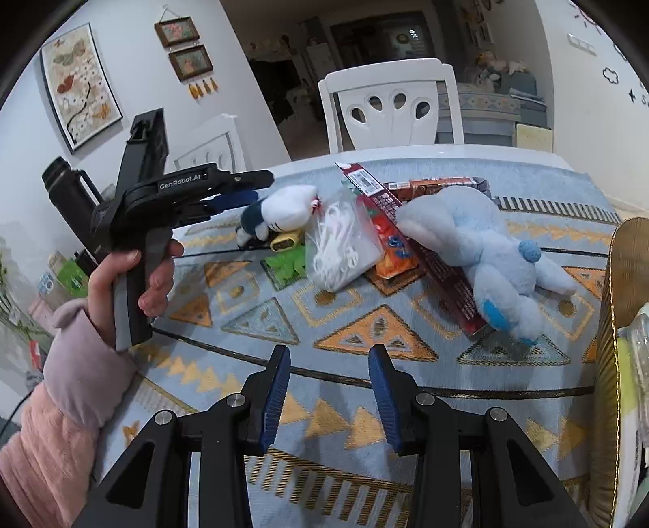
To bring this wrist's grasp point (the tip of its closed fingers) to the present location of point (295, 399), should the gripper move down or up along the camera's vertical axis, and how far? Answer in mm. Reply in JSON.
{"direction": "down", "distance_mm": 38}

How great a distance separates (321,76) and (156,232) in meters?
5.209

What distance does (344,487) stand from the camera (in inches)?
4.30

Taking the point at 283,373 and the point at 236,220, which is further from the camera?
the point at 236,220

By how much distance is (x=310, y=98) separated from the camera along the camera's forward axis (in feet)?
11.394

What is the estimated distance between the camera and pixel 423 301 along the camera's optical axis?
175 mm

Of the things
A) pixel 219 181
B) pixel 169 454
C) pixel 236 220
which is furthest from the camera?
pixel 236 220

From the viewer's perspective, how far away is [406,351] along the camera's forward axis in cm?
15.5

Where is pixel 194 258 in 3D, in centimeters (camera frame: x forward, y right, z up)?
(33.6, -19.8, 4.5)

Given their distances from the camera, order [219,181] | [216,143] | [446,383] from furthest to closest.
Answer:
[216,143]
[219,181]
[446,383]

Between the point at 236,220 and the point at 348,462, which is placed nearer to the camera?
the point at 348,462

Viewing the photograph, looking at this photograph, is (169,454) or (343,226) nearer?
(169,454)

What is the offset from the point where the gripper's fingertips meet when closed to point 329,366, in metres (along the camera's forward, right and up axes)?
(0.037, 0.000, -0.017)

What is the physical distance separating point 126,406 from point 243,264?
224 millimetres

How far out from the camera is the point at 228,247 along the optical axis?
0.317 metres

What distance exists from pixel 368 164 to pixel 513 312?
323mm

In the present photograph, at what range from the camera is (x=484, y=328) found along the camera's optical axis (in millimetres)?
145

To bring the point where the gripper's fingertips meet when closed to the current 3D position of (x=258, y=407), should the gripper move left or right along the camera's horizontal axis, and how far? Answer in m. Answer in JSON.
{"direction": "left", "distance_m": 0.025}

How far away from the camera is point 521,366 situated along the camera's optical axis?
118 mm

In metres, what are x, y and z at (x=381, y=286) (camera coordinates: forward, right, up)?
(0.197, 0.043, 0.002)

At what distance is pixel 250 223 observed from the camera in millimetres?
237

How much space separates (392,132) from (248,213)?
1.695 ft

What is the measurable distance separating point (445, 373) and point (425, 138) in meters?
0.599

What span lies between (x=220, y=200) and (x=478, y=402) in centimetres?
30.3

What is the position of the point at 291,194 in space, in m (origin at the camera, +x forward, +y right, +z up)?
(0.218, -0.033, 0.086)

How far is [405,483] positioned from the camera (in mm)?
102

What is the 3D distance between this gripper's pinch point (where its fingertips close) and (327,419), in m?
0.047
